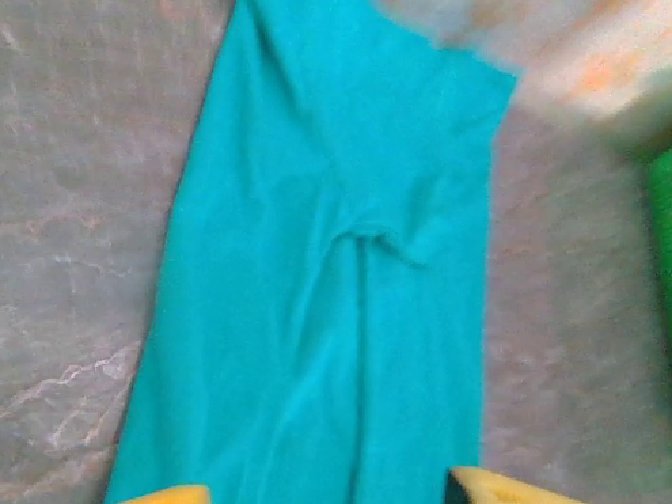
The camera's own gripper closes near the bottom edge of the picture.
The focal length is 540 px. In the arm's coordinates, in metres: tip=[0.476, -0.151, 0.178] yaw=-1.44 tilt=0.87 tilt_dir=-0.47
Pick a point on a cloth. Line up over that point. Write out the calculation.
Cloth: pixel (326, 311)
Where the gripper would land: (117, 457)
Error right in the image ≈ 0.106 m
Error up in the image ≈ 0.074 m
Image right, in the arm's axes = (cos(yaw), sin(yaw)) = (cos(-1.44), sin(-1.44)) = (0.130, -0.991)
Image up, in the arm's axes = (-sin(yaw), cos(yaw)) = (0.991, 0.130)
Move = error right · image right + error up · image up = 0.106 · (0.130, -0.991) + 0.074 · (0.991, 0.130) = (0.087, -0.095) m
New position = tip + move = (0.476, -0.151) + (0.087, -0.095) = (0.563, -0.246) m
Distance to move = √(0.087² + (-0.095)²) = 0.129 m
Already lined up (within 0.02 m)? 0.129 ≥ 0.02, so no
